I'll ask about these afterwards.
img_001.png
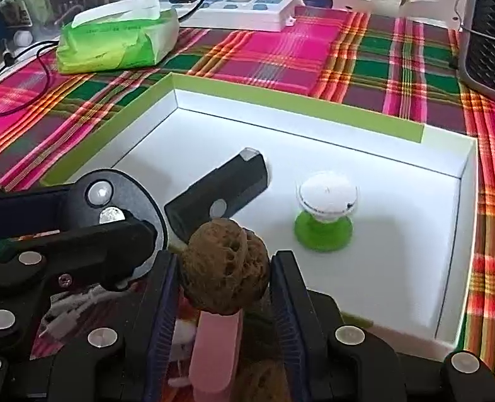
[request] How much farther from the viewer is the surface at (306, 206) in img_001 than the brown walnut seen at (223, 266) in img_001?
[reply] Around 83mm
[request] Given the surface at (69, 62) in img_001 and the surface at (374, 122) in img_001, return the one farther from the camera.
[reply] The surface at (69, 62) in img_001
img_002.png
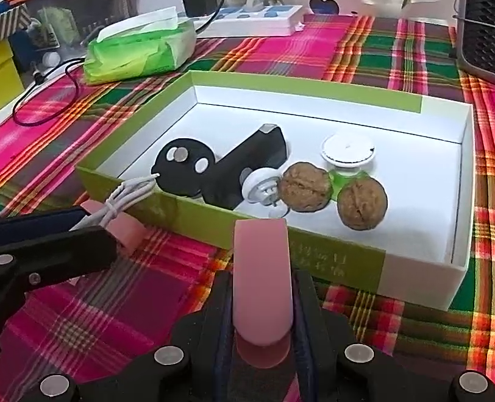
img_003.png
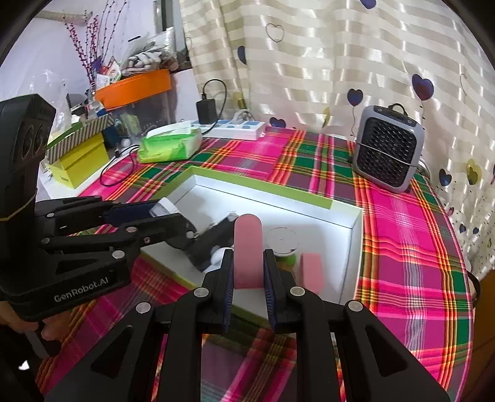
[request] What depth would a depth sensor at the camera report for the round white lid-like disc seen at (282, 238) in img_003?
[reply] Around 168mm
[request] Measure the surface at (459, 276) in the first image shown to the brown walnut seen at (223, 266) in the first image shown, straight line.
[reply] Around 128mm
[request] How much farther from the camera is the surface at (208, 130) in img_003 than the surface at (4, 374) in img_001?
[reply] 380mm
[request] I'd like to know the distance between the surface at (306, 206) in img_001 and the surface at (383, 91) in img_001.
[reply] Around 191mm
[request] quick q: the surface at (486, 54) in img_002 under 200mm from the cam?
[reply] No
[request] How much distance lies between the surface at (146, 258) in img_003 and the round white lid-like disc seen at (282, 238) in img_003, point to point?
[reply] Around 137mm
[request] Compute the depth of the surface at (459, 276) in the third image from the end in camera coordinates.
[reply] Around 170mm
